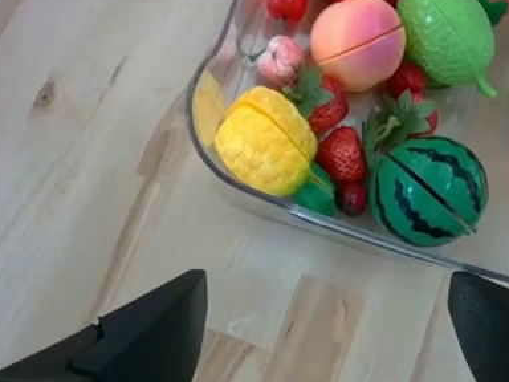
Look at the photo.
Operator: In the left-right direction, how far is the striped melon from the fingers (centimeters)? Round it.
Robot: right 6 centimeters
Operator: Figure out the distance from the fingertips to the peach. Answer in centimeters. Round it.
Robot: about 17 centimeters
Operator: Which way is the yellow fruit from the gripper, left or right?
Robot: left
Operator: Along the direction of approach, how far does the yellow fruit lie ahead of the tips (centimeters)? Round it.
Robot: about 12 centimeters
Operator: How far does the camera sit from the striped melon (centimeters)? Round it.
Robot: about 22 centimeters
